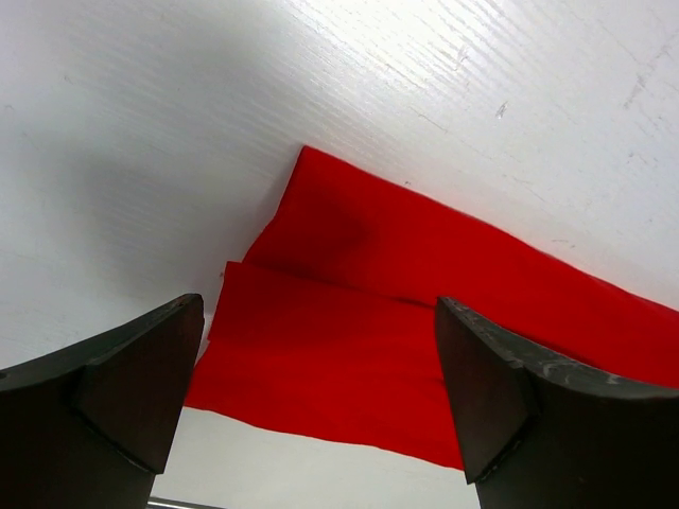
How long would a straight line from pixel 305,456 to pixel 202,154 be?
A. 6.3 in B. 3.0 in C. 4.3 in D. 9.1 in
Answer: D
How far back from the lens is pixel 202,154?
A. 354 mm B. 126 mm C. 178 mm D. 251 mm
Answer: C
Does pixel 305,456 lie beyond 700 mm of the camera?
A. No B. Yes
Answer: A
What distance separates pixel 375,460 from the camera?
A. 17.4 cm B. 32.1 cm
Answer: B
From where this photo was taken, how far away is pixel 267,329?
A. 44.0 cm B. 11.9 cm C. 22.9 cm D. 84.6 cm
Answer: C
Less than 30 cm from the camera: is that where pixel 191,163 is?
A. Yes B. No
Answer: A
